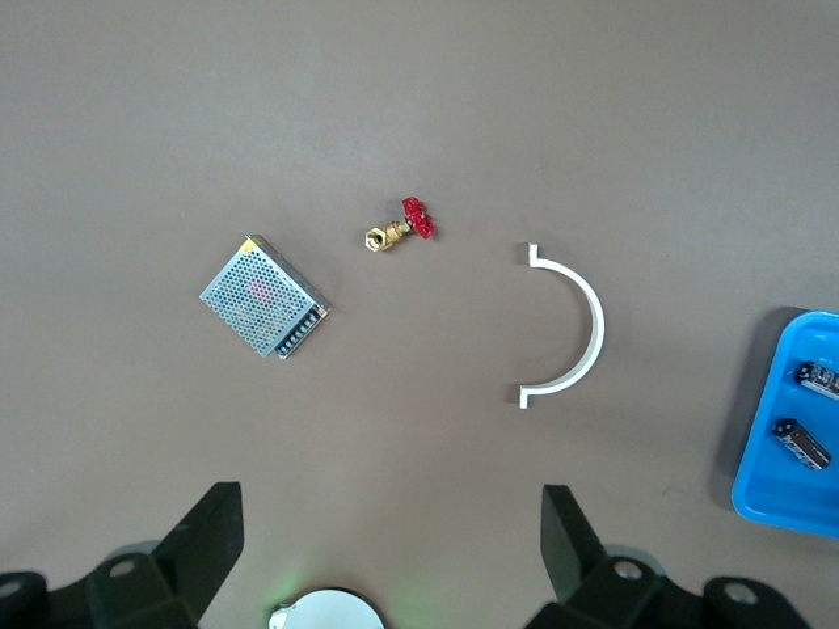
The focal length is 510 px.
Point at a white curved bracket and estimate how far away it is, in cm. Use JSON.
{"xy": [598, 321], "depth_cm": 59.1}
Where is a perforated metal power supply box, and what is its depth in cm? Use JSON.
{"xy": [260, 295], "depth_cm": 61.3}
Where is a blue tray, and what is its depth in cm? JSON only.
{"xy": [776, 492], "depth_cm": 63.1}
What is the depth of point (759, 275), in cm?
58.5
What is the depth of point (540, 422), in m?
0.644
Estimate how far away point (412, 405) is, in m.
0.656
